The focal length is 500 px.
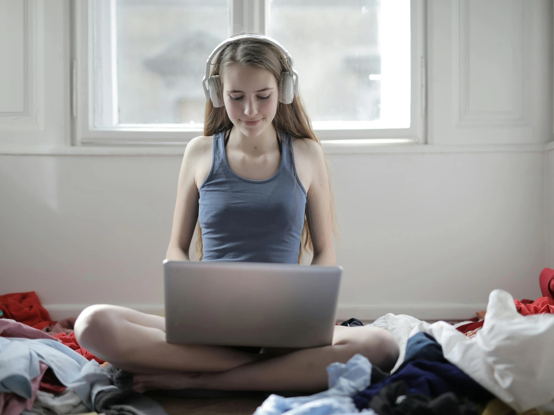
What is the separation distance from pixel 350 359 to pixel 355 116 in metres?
1.53

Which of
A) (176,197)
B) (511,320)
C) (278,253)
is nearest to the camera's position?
(511,320)

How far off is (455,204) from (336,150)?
0.57 meters

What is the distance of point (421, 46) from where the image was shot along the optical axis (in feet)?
7.25

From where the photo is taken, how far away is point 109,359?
3.64 feet

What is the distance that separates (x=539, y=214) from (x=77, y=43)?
7.04ft

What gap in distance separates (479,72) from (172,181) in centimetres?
142

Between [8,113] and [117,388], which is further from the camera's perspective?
[8,113]

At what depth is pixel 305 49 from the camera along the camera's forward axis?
7.72 ft

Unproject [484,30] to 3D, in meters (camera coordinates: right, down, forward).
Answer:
(0.90, -0.77, 2.19)

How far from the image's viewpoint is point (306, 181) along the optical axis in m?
1.54

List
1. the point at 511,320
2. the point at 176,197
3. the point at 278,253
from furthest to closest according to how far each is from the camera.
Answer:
the point at 176,197 > the point at 278,253 > the point at 511,320

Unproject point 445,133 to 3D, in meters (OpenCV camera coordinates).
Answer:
(0.74, -0.32, 2.20)

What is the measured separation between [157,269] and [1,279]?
670 millimetres

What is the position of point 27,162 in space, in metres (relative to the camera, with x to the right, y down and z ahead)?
(-1.08, -0.19, 2.17)

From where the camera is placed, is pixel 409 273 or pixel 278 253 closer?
pixel 278 253

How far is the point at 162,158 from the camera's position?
2.18m

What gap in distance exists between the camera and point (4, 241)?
7.15 feet

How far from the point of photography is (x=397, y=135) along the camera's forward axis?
221 centimetres

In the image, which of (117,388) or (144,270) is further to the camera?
(144,270)

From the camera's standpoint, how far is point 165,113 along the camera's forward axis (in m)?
2.37

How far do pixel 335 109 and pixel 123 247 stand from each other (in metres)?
1.16

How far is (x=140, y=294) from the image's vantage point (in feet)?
7.21
